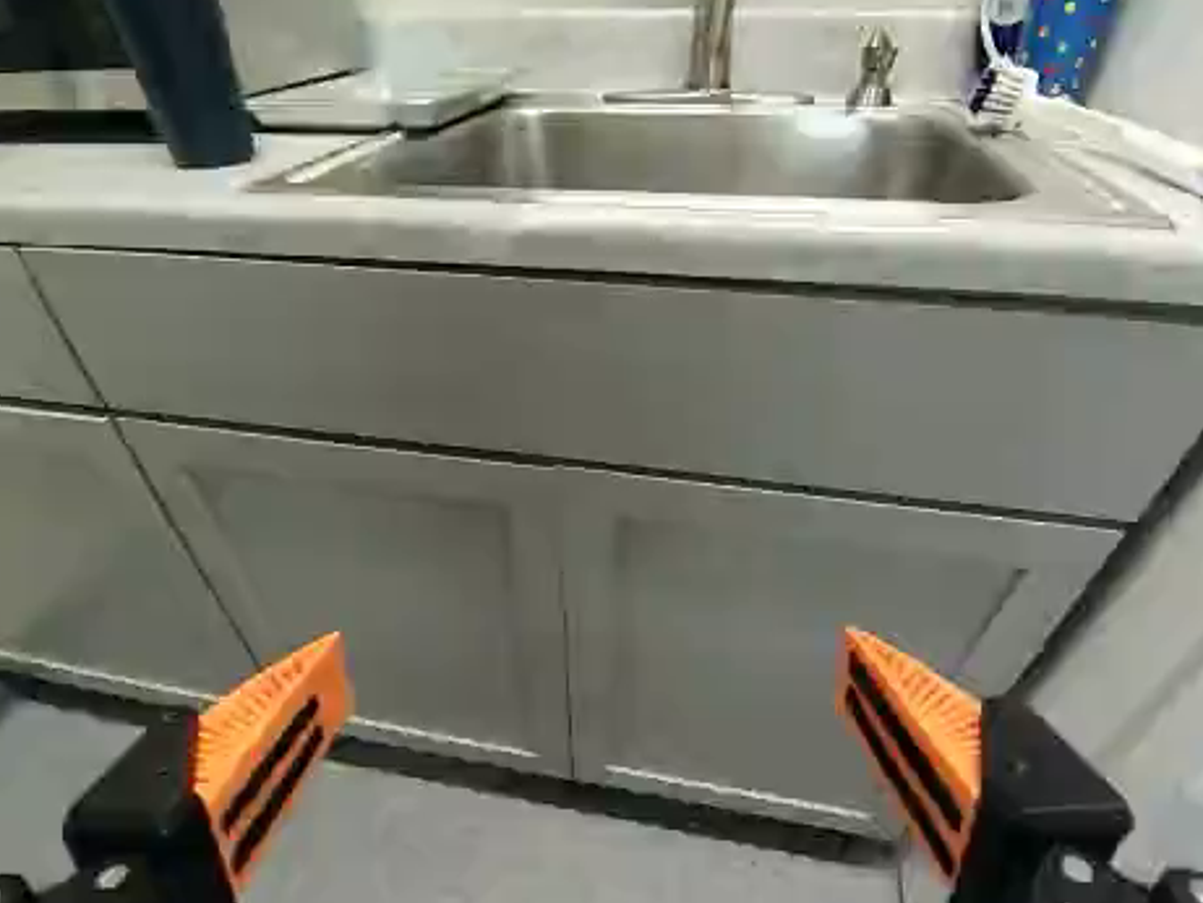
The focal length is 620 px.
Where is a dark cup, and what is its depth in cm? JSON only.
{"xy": [173, 43], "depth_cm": 47.4}
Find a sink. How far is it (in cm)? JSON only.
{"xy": [692, 152], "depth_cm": 77.5}
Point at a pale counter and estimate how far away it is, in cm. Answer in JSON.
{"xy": [14, 212], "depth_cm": 48.5}
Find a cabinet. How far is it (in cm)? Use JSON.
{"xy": [353, 567], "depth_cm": 69.2}
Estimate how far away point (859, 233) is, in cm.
37.9
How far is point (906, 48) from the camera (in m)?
0.772
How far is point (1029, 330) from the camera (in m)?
0.390
